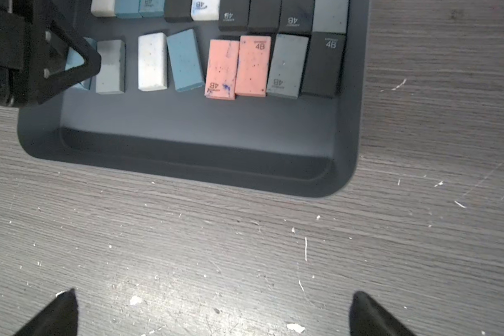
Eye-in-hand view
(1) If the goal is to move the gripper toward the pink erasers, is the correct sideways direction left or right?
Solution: right
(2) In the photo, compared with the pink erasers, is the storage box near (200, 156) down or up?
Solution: down
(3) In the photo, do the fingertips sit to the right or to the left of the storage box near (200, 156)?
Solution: right
